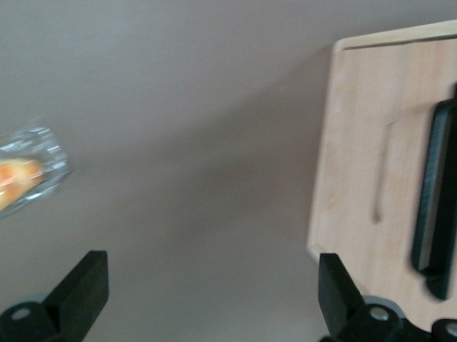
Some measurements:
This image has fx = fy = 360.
Operator: Is the gap between the fingertips and the black handle smaller than 10 centimetres? Format: JSON
Robot: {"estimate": false}
